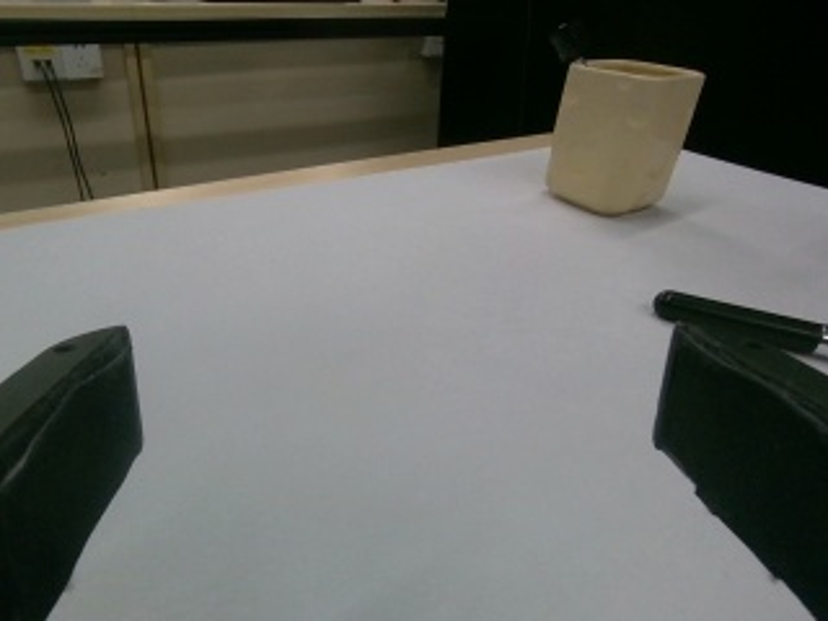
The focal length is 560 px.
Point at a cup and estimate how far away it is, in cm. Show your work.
Position in the image: (622, 133)
Endpoints: (558, 120), (678, 150)
Span in the image = √((678 − 558)² + (150 − 120)²) = 124 px
Real span ≈ 9.5 cm
Distance = focal length × real span ÷ span in the image = 560 × 9.5 ÷ 124 = 42.9 cm
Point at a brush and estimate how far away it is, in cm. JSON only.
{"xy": [764, 322], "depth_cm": 30.4}
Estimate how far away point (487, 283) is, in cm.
35.6
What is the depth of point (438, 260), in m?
0.379
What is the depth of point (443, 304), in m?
0.331
